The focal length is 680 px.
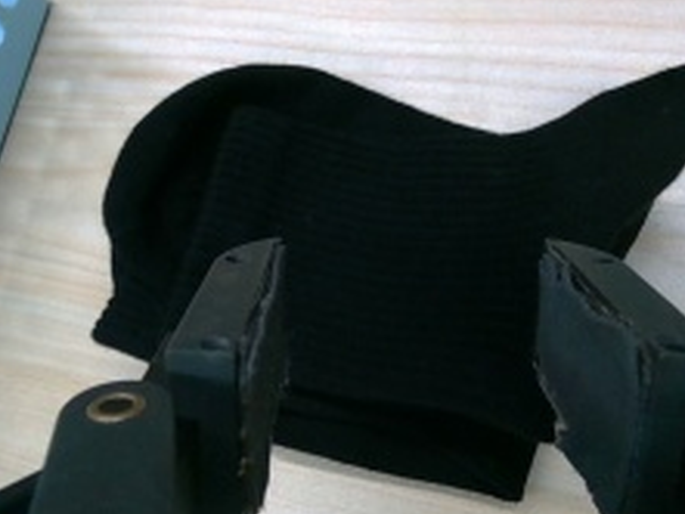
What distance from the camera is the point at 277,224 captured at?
7.63 inches

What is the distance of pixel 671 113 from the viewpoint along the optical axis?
0.17 m

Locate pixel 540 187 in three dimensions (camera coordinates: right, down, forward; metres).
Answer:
(0.053, -0.019, 0.179)

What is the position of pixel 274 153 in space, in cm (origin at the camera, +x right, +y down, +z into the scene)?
(-2.0, -3.0, 19.6)

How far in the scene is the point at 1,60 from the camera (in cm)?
23.1

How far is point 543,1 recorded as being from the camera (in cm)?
20.6

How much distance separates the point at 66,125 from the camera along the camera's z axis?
0.24 metres

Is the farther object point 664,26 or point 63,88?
point 63,88

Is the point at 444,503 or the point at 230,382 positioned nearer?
the point at 230,382

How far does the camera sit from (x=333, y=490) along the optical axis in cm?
18.5

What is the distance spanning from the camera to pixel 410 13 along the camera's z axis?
0.710 ft

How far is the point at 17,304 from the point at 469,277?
14.9 centimetres

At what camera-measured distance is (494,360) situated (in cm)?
17.2

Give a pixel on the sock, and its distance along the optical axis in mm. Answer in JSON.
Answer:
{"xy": [410, 236], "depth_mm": 184}

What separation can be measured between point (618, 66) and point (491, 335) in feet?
0.30

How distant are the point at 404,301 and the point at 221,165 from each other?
0.07 m

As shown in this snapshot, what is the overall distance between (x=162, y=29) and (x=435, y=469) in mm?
173

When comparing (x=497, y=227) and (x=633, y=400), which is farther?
(x=497, y=227)
